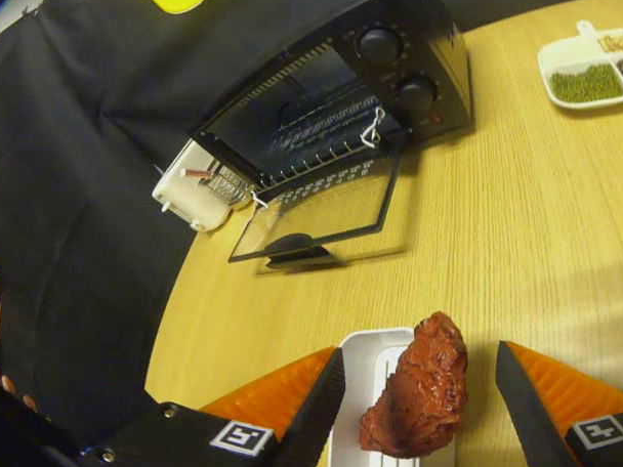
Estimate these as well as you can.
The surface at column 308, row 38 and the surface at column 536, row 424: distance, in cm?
32 cm

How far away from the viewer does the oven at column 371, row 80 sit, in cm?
Depth: 26 cm.

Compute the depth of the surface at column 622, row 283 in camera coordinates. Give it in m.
Roughly 0.12 m from the viewpoint.

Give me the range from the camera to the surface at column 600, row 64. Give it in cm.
Around 18 cm.

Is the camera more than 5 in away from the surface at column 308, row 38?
yes

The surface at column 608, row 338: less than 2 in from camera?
no

